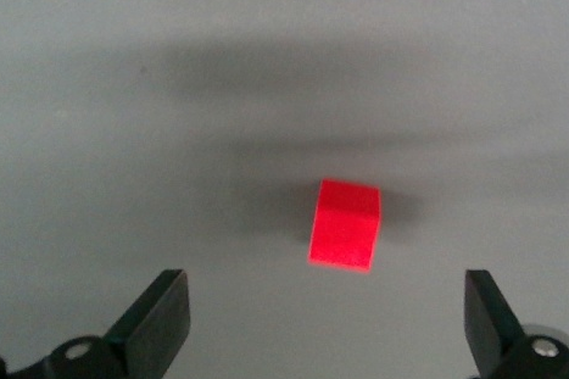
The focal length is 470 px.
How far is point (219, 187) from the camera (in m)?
0.285
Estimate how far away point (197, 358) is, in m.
0.328
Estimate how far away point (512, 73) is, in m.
0.257
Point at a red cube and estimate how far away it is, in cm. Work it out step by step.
Position in the image: (345, 224)
Edges: (338, 269), (354, 183)
Apparent size = √((354 − 338)² + (269 − 183)²) = 87 px
Actual size ≈ 4.9 cm
Distance from the camera = focal length × actual size / apparent size = 470 × 4.9 / 87 = 26.5 cm
